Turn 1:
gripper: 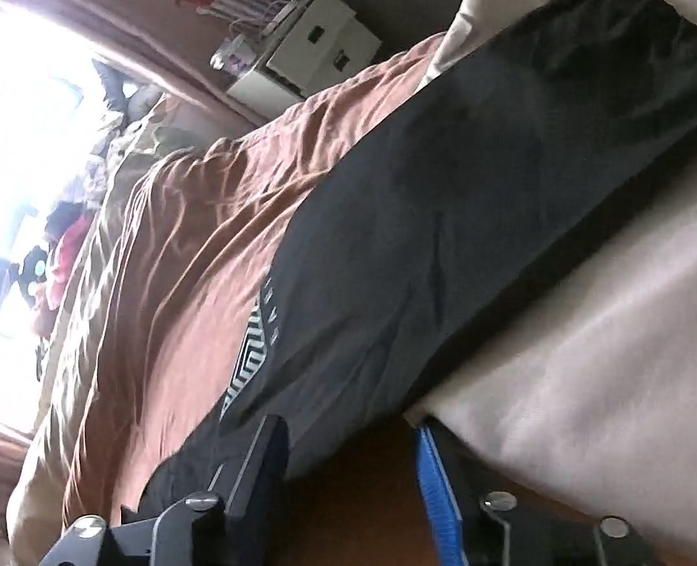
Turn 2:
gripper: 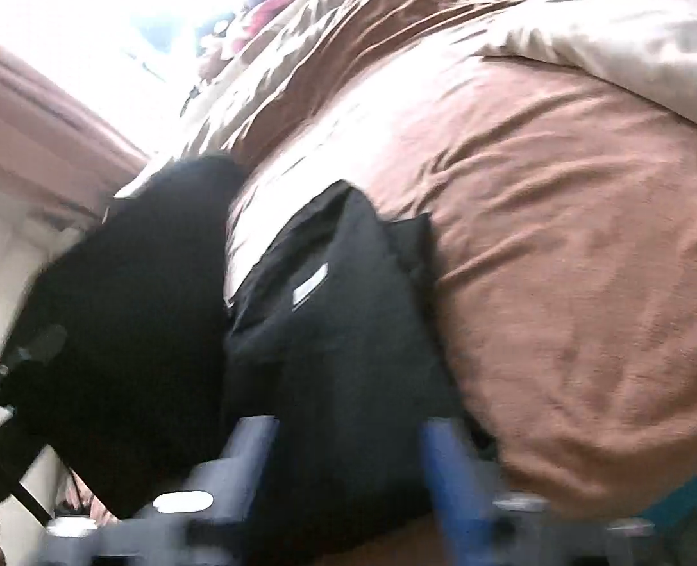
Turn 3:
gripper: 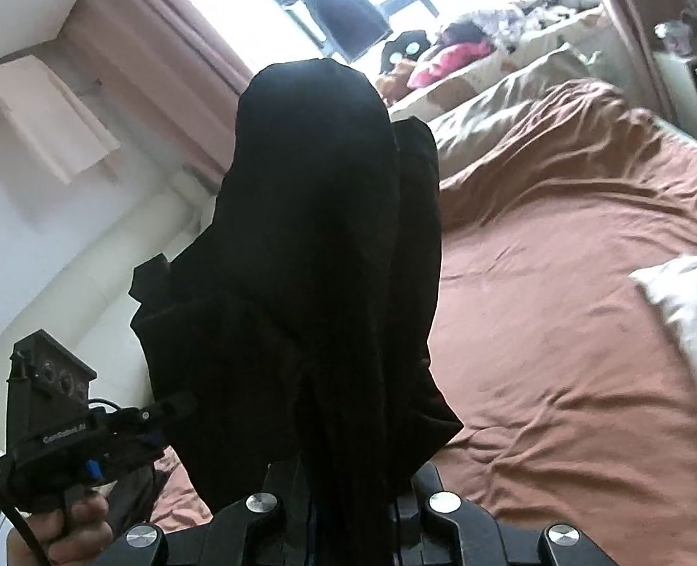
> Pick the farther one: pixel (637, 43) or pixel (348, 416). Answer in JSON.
{"answer": "pixel (637, 43)"}
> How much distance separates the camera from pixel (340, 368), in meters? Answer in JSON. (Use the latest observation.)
{"answer_m": 0.083}
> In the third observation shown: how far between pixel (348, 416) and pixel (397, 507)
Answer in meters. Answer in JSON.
{"answer_m": 0.024}
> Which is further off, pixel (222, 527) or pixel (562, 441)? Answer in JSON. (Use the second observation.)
{"answer": "pixel (562, 441)"}
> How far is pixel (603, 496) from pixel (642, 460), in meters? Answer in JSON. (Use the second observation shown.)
{"answer_m": 0.026}
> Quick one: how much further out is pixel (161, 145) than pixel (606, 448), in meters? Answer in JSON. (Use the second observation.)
{"answer_m": 1.459}
